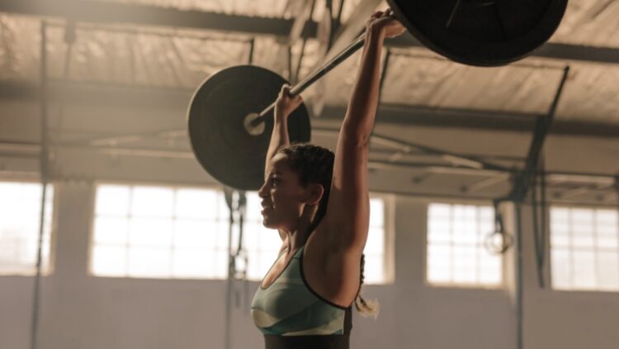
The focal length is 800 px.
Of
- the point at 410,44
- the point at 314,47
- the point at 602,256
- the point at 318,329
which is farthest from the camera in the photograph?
the point at 602,256

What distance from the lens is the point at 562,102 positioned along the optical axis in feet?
22.2

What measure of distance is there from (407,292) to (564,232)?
1.85m

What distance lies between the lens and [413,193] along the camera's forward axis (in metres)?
7.19

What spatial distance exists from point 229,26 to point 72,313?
316 centimetres

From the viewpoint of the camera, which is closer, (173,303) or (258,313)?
(258,313)

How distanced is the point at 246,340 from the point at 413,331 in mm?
1475

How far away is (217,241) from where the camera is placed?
6.97 metres

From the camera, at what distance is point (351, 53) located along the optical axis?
62.2 inches

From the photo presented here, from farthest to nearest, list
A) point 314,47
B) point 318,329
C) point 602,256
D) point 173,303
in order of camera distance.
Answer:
point 602,256 → point 173,303 → point 314,47 → point 318,329

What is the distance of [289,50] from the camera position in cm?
503

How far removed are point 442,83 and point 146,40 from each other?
2299mm

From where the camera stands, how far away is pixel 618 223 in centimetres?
812

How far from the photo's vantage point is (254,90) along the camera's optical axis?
243 centimetres

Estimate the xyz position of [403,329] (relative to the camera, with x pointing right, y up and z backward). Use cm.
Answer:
(82, -136, -704)

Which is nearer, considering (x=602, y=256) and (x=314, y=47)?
(x=314, y=47)

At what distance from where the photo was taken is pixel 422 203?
7.31m

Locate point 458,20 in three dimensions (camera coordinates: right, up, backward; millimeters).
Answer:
(234, 242, -1259)

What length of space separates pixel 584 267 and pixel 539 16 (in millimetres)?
7086

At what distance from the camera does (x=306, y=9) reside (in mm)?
4453

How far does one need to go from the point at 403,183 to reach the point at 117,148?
100.0 inches

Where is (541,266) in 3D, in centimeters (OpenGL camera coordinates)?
(187, -74, -643)

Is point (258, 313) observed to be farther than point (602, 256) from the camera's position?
No
